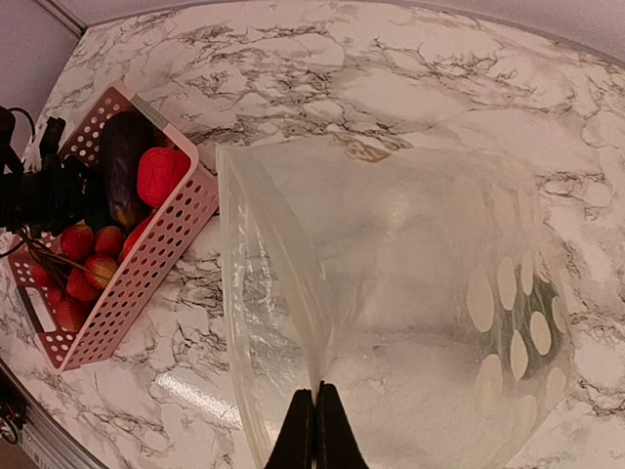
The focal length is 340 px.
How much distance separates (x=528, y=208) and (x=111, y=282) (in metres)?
0.39

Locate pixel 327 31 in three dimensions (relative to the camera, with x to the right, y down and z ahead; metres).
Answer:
(0.029, -0.251, 0.373)

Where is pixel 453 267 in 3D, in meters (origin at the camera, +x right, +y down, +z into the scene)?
(0.126, 0.030, 0.264)

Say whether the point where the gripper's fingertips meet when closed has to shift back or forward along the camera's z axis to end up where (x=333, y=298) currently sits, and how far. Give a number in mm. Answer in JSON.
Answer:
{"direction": "forward", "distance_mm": 173}

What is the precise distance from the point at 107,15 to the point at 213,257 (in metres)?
0.62

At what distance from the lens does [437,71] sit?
0.33m

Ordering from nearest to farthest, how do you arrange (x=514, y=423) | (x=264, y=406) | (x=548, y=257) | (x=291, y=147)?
(x=514, y=423), (x=548, y=257), (x=264, y=406), (x=291, y=147)

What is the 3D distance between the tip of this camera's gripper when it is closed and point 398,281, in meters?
0.19

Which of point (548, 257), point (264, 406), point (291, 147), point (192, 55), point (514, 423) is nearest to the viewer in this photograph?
point (514, 423)

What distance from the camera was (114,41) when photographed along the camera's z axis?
0.50 meters

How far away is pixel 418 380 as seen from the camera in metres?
0.25

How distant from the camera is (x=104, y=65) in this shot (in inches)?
19.14

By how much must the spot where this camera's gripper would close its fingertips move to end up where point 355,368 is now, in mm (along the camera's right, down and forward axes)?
(41, 61, 167)

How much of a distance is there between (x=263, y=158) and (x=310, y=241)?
0.352 ft

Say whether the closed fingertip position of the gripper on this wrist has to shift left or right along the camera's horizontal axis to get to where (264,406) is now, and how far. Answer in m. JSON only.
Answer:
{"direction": "left", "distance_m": 0.040}

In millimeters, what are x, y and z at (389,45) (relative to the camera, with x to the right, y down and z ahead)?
(100, -219, 348)

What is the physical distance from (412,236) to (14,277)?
48.3 cm

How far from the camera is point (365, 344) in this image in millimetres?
263

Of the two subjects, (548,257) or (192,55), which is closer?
(548,257)

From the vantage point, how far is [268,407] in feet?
0.97

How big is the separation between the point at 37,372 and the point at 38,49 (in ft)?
2.21

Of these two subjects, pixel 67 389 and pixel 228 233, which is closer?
pixel 228 233

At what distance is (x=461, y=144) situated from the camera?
0.30 m

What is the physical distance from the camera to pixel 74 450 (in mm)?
345

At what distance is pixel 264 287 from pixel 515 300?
0.730 ft

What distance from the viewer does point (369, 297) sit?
27.0cm
